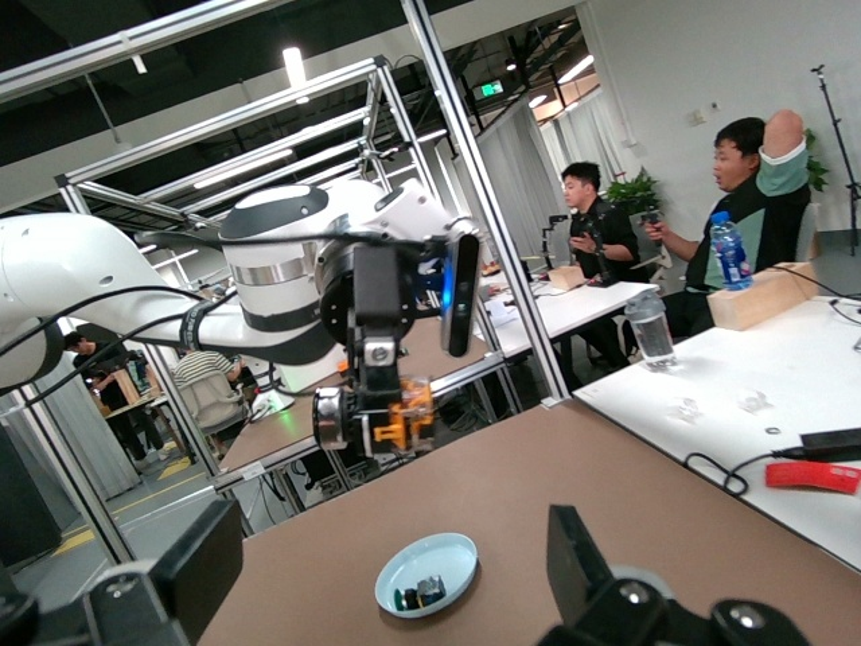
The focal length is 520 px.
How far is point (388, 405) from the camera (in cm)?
38.2
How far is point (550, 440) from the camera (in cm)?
120.5
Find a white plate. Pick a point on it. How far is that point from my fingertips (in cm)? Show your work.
Where the fingertips would meet: at (399, 514), depth: about 16.4 cm
White plate: at (440, 555), depth: about 92.9 cm
Ahead = object depth - fingertip depth = 92.9 - 16.4 = 76.5 cm
Right of the fingertips: about 2.3 cm
Down from the fingertips: about 35.2 cm
Total distance = sqrt(ahead^2 + right^2 + down^2) = sqrt(76.5^2 + 2.3^2 + 35.2^2) = 84.2 cm
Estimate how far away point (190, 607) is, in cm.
11.7
